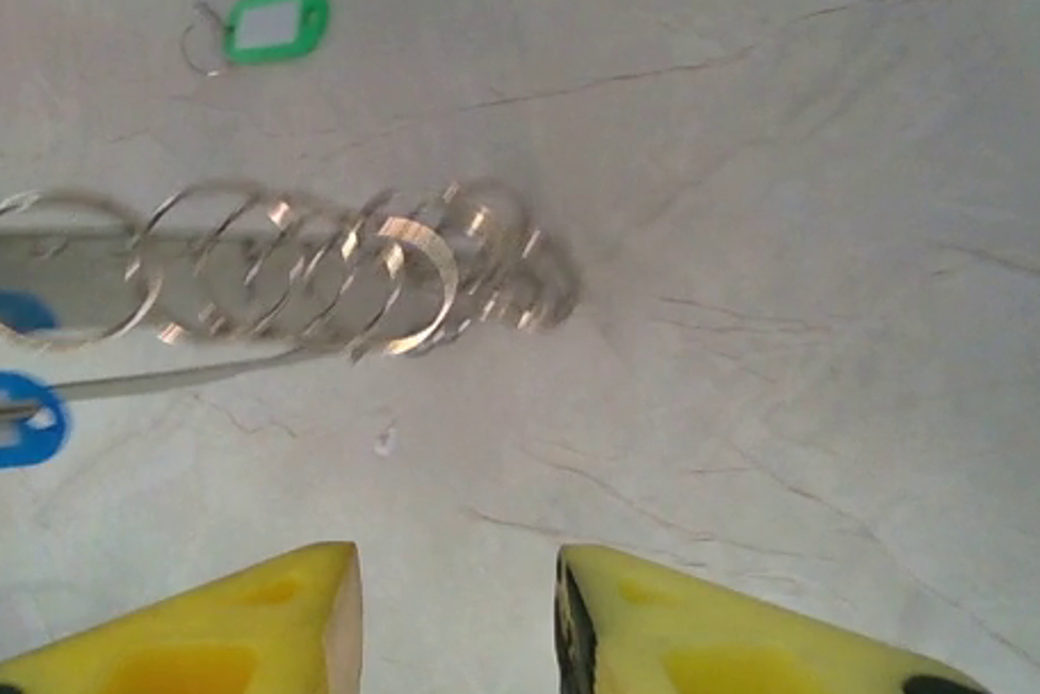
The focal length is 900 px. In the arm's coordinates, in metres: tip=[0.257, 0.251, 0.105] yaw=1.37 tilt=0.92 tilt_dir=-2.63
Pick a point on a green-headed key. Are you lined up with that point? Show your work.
Green-headed key: at (272, 26)
Where the gripper would land if lowered straight down: (795, 512)
Error right in the image ~ -0.148 m
Error up in the image ~ 0.139 m
Image right, in the arm's axes = (cos(yaw), sin(yaw)) = (cos(1.37), sin(1.37)) = (0.199, 0.980)
Image up, in the arm's axes = (-sin(yaw), cos(yaw)) = (-0.980, 0.199)
Move = error right * image right + error up * image up = -0.148 * (0.199, 0.980) + 0.139 * (-0.980, 0.199) = (-0.166, -0.117) m
New position = tip + move = (0.257, 0.251) + (-0.166, -0.117) = (0.091, 0.134) m
Distance to move = sqrt((-0.166)**2 + (-0.117)**2) = 0.203 m
Lined up (within 0.02 m)? 0.203 >= 0.02, so no
